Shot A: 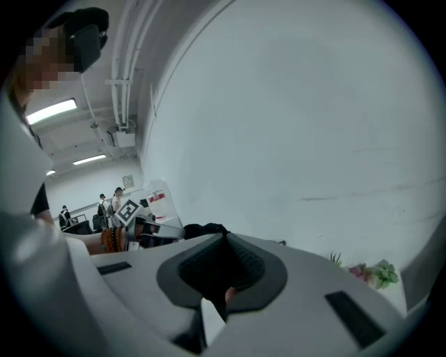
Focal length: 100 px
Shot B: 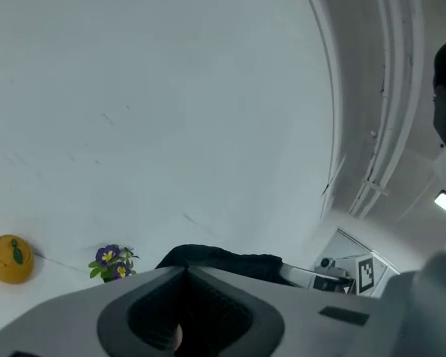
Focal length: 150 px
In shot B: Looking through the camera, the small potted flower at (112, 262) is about 9.8 inches away.
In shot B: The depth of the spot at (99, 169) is 9.2 inches.
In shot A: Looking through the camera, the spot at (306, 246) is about 10.5 inches away.
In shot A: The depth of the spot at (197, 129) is 21.5 inches.
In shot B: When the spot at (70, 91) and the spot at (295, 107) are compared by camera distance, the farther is the spot at (295, 107).
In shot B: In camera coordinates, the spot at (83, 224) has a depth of 9.2 inches.
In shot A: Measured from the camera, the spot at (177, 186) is 37.6 inches away.
